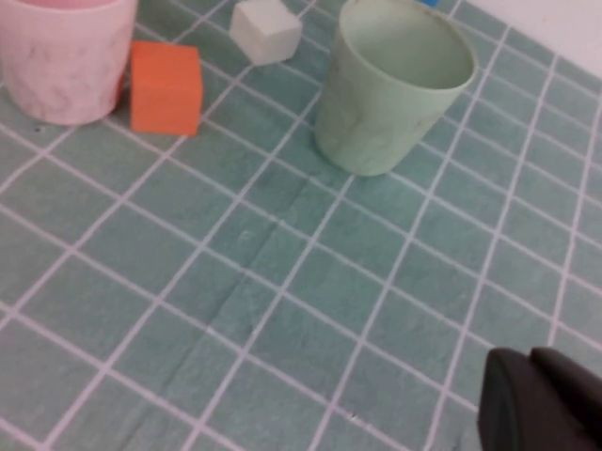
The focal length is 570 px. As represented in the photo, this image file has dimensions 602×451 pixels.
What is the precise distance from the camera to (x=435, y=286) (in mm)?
336

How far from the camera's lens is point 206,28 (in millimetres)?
403

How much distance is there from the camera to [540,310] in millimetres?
349

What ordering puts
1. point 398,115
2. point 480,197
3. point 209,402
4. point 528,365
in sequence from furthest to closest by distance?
point 480,197, point 398,115, point 209,402, point 528,365

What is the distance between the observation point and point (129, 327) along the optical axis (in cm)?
27.0

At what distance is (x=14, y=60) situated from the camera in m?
0.280

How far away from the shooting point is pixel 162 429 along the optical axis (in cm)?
25.0

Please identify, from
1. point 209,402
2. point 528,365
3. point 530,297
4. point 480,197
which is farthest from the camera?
point 480,197

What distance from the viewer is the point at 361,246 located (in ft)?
1.104

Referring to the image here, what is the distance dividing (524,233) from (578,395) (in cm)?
31.0

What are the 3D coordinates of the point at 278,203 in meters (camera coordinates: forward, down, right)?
(0.337, -0.018, -0.009)

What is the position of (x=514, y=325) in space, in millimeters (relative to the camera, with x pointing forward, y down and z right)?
(336, 55, 129)

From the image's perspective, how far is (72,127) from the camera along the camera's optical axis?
0.323 metres

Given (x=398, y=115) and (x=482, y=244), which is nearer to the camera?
(x=398, y=115)

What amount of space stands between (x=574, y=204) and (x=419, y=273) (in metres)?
0.154

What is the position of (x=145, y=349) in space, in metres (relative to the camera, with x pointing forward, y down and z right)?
(0.266, 0.055, -0.069)

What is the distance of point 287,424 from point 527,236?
21.4 cm

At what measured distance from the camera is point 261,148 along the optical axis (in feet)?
1.169

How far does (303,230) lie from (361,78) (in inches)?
3.59

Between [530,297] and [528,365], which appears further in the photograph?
[530,297]

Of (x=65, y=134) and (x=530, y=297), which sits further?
(x=530, y=297)

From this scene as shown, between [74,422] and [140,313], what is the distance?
5.6 cm

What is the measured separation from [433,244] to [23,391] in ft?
0.777
